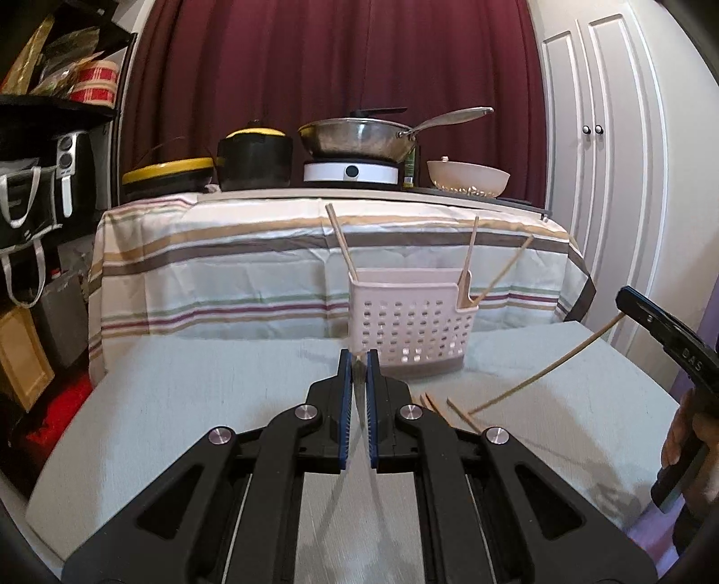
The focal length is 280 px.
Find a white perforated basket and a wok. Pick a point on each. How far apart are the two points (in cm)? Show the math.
White perforated basket: pixel (405, 313), depth ≈ 34.7 cm
Wok: pixel (360, 136), depth ≈ 55.5 cm
Gap across the image ≈ 37.8 cm
Depth gap = 55.5 - 34.7 = 20.8 cm
Straight-line distance = √(gap across the image² + depth gap²) = √(37.8² + 20.8²) = 43.1 cm
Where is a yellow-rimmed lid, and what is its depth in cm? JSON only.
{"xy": [163, 169], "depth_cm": 51.0}
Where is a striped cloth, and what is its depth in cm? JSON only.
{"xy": [178, 264], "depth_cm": 48.7}
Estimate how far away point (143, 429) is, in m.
0.23
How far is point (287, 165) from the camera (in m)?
0.68
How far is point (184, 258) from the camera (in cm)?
48.8
